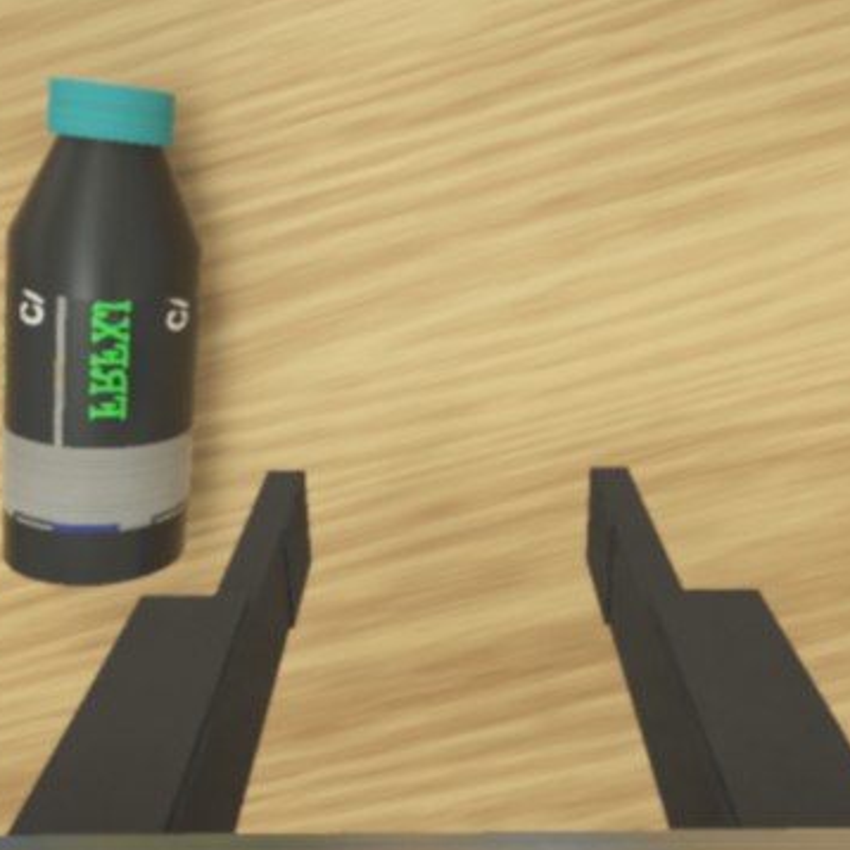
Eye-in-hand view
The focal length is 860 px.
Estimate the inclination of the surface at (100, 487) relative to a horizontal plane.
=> ~24 deg
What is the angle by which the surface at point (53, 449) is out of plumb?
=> ~86 deg
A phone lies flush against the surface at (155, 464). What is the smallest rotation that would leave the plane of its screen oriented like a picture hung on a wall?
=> ~33 deg
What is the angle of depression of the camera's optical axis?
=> ~73 deg
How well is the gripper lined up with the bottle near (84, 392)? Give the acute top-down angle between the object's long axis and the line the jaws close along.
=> ~83 deg
